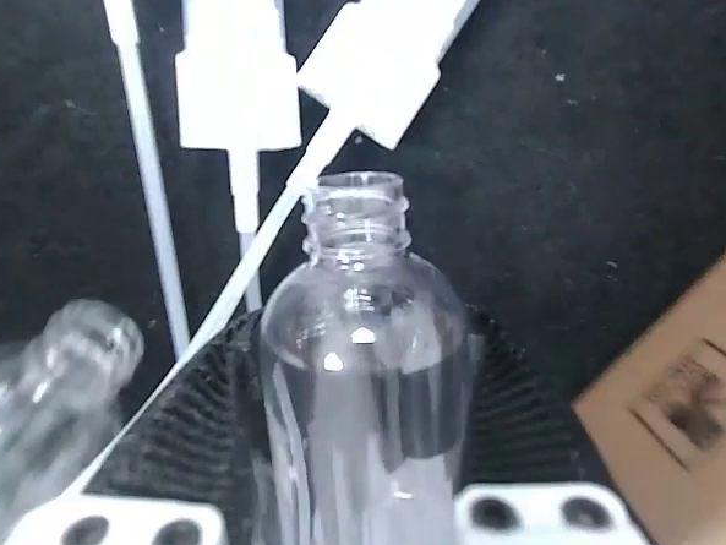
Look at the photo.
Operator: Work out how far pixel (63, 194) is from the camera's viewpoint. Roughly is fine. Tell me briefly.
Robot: The z-distance from the camera to pixel (63, 194) is 5 in.
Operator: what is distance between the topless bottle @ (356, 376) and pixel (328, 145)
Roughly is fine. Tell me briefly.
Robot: Straight-line distance, the topless bottle @ (356, 376) to pixel (328, 145): 2 in.
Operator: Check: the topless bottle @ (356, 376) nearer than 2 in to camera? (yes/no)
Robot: No.
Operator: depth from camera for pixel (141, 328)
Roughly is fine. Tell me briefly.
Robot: The range from the camera to pixel (141, 328) is 5 in.
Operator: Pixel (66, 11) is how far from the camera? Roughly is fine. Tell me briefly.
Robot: The depth of pixel (66, 11) is 4 in.
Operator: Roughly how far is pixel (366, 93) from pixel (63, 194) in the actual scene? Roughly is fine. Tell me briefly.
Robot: Measured in 3D, the distance from pixel (366, 93) to pixel (63, 194) is 3 in.
